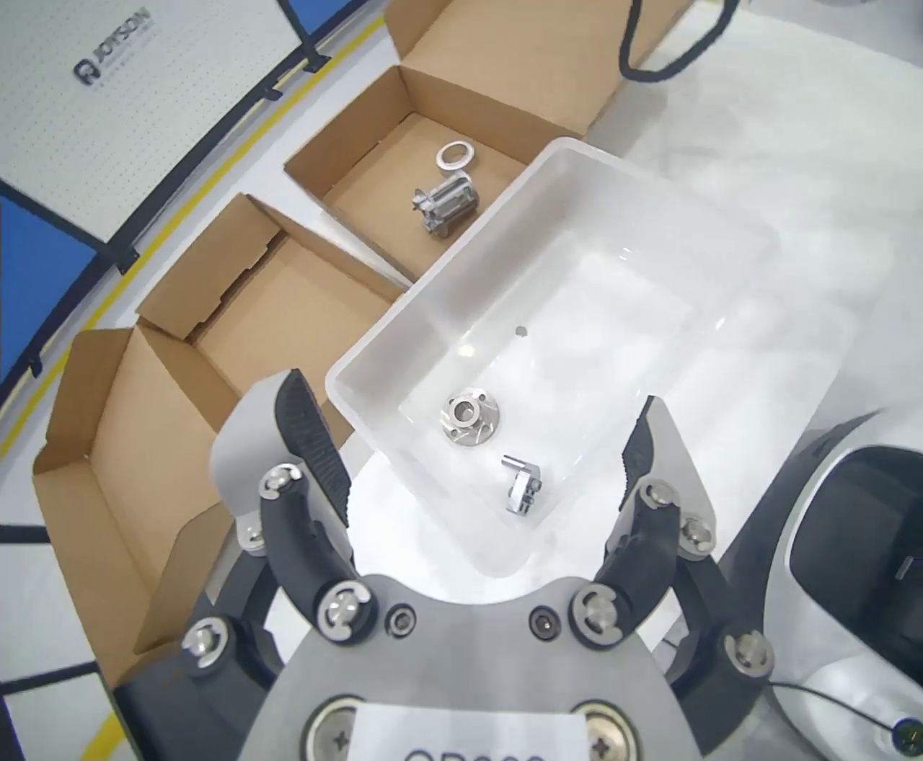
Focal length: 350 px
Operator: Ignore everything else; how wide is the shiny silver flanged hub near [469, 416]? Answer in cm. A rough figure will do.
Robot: 6 centimeters, roughly.
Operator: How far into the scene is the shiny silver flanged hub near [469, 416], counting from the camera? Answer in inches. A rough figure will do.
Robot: Around 13 inches.
